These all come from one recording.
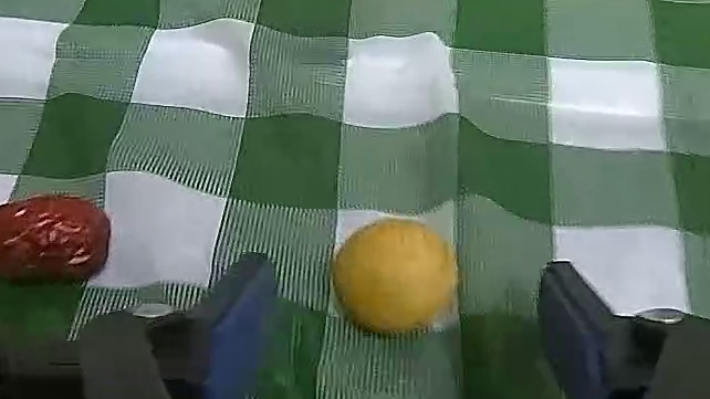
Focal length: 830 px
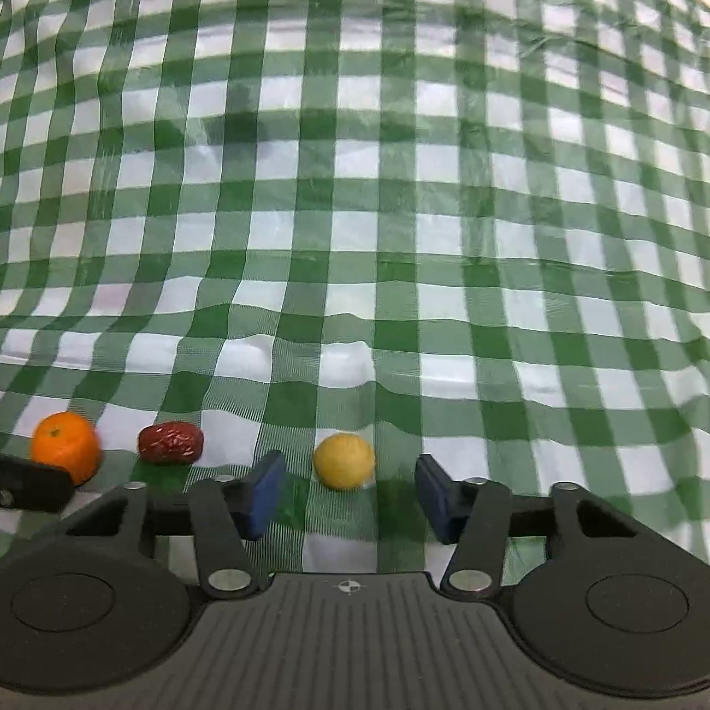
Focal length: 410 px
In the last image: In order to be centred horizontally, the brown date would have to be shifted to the right.
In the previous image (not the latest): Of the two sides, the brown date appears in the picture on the left.
